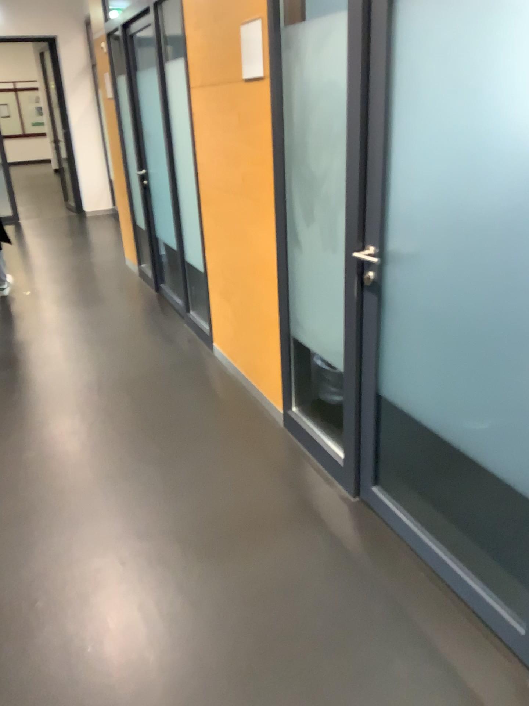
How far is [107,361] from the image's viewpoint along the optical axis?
12.2ft

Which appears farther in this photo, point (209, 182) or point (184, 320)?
point (184, 320)

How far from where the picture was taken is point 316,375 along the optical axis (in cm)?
270

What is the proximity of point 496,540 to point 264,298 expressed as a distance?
4.67ft

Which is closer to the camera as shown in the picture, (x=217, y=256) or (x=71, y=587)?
(x=71, y=587)

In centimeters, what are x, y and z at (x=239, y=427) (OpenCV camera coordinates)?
(-12, 41, 289)

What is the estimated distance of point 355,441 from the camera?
2240 mm

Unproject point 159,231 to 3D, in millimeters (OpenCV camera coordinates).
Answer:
(-848, -930, 4766)

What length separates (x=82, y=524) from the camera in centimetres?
227

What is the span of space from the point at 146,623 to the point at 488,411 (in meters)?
1.21

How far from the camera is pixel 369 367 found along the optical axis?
6.93ft

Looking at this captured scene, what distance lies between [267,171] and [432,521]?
157cm

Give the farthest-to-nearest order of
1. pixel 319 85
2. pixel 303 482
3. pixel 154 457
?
pixel 154 457
pixel 303 482
pixel 319 85

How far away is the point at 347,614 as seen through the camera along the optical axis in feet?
5.91

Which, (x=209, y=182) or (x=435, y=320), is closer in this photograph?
(x=435, y=320)

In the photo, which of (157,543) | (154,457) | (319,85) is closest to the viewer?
(319,85)

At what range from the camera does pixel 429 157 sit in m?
1.60

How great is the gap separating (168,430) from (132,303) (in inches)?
84.0

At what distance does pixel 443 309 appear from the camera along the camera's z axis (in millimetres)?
1677

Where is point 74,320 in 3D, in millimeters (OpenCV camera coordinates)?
(-1458, -195, 4488)

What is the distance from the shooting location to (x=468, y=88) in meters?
1.42

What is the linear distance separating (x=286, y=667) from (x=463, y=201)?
1373 mm

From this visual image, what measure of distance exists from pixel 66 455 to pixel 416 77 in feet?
7.08
